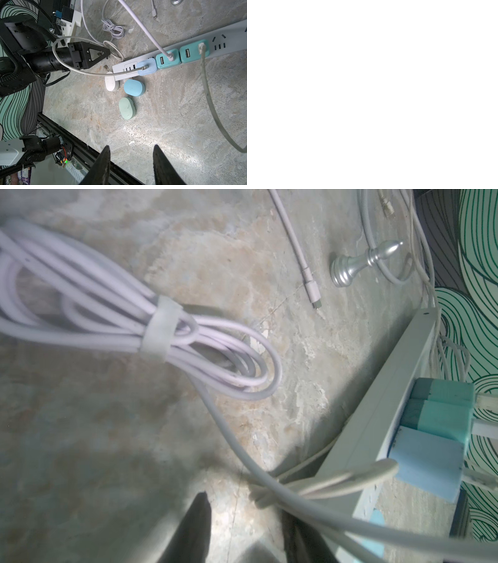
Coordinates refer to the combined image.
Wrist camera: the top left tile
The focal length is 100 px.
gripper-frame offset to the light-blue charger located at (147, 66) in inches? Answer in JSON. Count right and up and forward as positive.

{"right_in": 1.4, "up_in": 1.4, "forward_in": 5.9}

